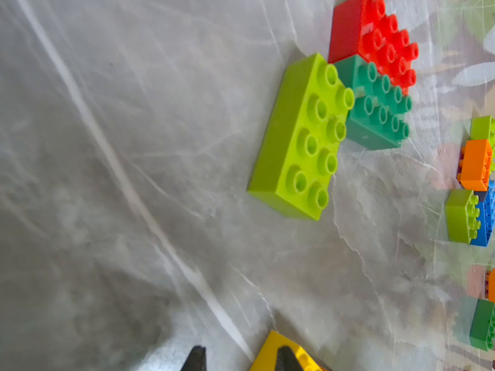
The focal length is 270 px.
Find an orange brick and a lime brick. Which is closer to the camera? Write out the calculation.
Orange brick: at (474, 168), depth: about 30.9 cm
Lime brick: at (296, 165), depth: about 11.5 cm
Comparison: 11.5 < 30.9
Answer: lime brick
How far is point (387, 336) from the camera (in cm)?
22.8
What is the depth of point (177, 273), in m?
0.105
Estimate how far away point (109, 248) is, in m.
0.089
